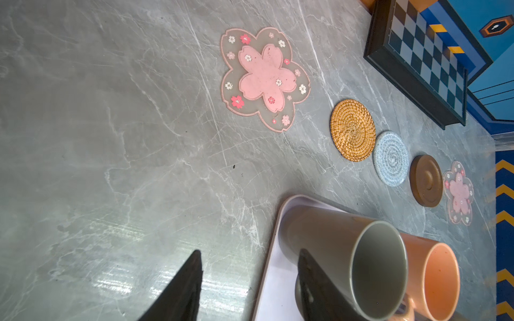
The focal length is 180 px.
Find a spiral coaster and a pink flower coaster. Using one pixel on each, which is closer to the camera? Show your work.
Spiral coaster: at (352, 125), depth ≈ 33.0 cm
Pink flower coaster: at (266, 83), depth ≈ 27.1 cm
Depths: 27.1 < 33.0
Answer: pink flower coaster
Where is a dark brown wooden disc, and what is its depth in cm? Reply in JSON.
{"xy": [425, 176], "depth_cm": 40.4}
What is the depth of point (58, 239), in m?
0.169
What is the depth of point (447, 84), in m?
0.421
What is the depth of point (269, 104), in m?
0.269
